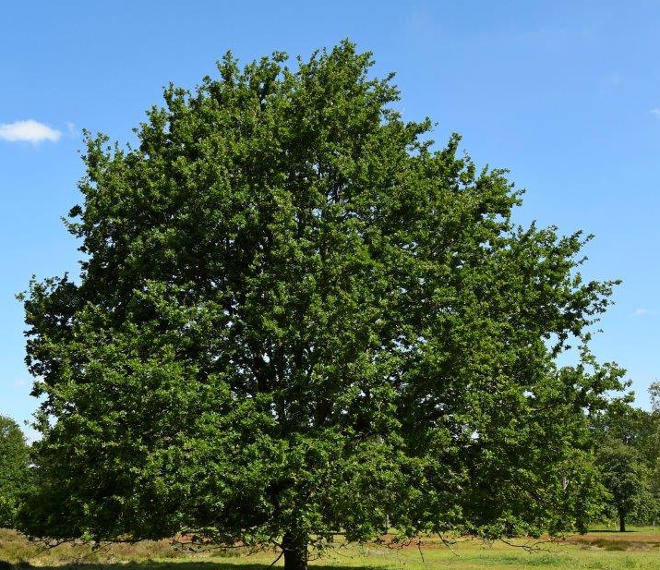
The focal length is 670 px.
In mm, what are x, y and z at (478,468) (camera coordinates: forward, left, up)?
(25738, -5637, -6981)

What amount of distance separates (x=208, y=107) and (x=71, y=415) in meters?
14.7

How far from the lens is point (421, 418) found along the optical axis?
2619 cm

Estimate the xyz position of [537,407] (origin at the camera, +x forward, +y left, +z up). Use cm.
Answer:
(2592, -790, -468)

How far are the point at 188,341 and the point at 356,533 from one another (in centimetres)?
901

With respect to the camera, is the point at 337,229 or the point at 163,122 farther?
the point at 163,122

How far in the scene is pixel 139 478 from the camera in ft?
70.6

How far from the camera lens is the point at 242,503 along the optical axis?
24.3 metres

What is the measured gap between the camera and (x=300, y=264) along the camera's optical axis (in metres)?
24.6

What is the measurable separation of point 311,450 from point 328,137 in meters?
13.4

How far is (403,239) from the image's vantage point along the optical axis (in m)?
26.7

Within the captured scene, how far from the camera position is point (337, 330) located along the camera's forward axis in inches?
930

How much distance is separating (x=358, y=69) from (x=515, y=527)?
69.4 ft

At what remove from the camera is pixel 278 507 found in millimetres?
24068

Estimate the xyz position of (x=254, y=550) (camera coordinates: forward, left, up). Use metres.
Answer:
(26.59, 3.02, -10.57)

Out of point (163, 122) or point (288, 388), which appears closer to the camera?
point (288, 388)

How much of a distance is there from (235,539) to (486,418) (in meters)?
10.3

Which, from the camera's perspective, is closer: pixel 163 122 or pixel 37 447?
pixel 37 447

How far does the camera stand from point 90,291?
2923cm

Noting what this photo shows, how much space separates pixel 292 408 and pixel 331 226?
22.5ft

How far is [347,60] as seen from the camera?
3162cm
